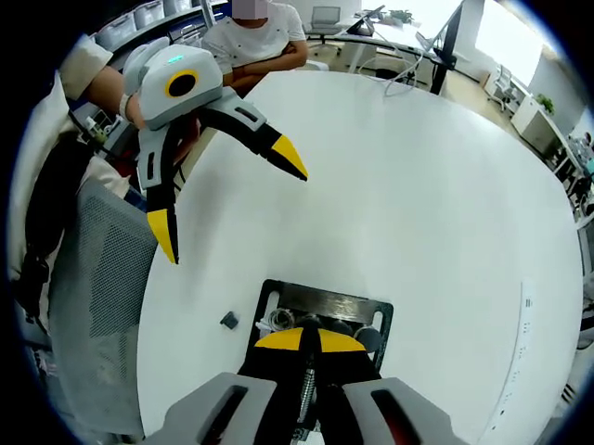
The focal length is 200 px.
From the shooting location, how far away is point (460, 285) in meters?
0.175

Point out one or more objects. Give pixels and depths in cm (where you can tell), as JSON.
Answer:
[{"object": "mesh chair", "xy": [93, 269]}, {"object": "stopper", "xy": [228, 320], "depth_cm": 17.6}, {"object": "vise", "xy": [325, 301], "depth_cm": 15.0}]

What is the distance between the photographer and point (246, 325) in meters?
0.183

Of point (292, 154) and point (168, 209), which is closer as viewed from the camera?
point (168, 209)

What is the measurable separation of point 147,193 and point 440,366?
0.343 meters

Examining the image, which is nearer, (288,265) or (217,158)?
(288,265)

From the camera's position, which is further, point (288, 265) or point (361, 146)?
point (361, 146)

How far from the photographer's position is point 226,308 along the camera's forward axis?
0.191 m

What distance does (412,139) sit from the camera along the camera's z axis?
260 mm

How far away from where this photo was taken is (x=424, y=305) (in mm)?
173

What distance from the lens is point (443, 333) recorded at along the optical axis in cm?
15.8

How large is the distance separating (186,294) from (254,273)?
0.096 m

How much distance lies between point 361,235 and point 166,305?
0.843ft

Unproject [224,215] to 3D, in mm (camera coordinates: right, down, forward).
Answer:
(-103, -23, 233)

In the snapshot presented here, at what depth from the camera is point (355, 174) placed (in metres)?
0.240

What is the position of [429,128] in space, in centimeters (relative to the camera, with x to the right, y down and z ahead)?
(22.9, -19.6, 27.2)

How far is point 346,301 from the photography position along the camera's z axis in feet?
0.490

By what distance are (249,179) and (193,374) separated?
264 millimetres
